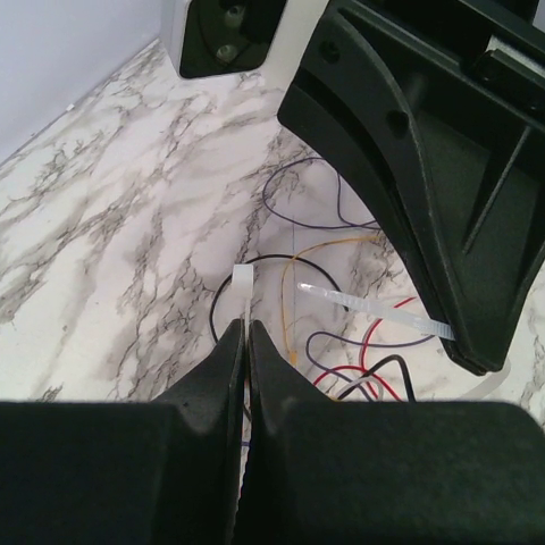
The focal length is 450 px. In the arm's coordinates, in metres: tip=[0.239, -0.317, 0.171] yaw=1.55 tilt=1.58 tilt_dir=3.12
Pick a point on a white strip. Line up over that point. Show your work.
White strip: at (438, 326)
Spot straight below the gripper: (293, 471)
Error right in the image: about 0.065 m
Error up in the image: about -0.005 m, after correcting for the viewing angle (in raw pixels, the point is above the landing spot)
Image right, in the arm's axes = (cos(yaw), sin(yaw)) = (cos(1.55), sin(1.55)) = (0.021, 1.000)
Image up, in the arm's axes = (-sin(yaw), cos(yaw)) = (-1.000, 0.021)
Move = error right * image right + error up * image up = 0.065 * (0.021, 1.000) + (-0.005) * (-1.000, 0.021) = (0.006, 0.065) m
New position = tip + move = (0.239, -0.317) + (0.006, 0.065) = (0.245, -0.252) m
Length of the move = sqrt(0.006^2 + 0.065^2) = 0.065 m
Lined up before moving (within 0.02 m)? 0.065 >= 0.02, so no
